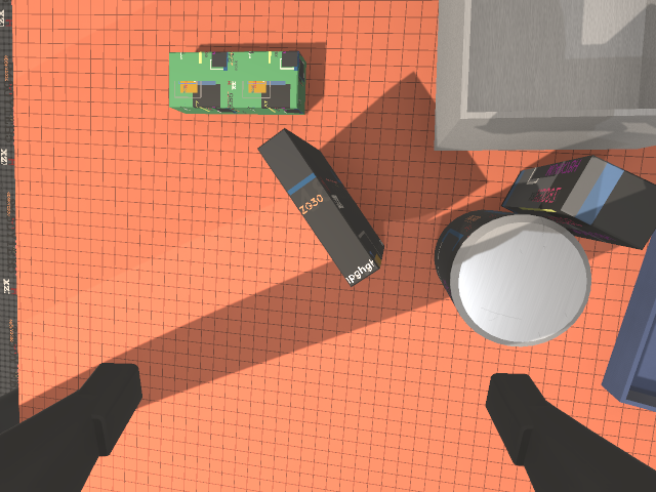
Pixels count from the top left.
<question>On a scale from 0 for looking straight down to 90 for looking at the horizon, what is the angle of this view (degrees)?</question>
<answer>10</answer>
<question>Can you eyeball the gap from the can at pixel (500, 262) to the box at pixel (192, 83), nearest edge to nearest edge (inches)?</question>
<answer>5.7</answer>
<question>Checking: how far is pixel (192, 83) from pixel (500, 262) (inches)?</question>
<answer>10.2</answer>
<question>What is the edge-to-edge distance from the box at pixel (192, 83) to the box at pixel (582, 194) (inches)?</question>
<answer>6.7</answer>
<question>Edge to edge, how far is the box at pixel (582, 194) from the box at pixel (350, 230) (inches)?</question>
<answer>3.7</answer>
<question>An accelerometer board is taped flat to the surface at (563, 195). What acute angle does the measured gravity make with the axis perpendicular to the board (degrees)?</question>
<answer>89</answer>
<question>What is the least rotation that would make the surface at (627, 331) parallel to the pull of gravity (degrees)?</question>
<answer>0</answer>
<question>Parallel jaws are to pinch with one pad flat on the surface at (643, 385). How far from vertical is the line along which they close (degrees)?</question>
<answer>0</answer>
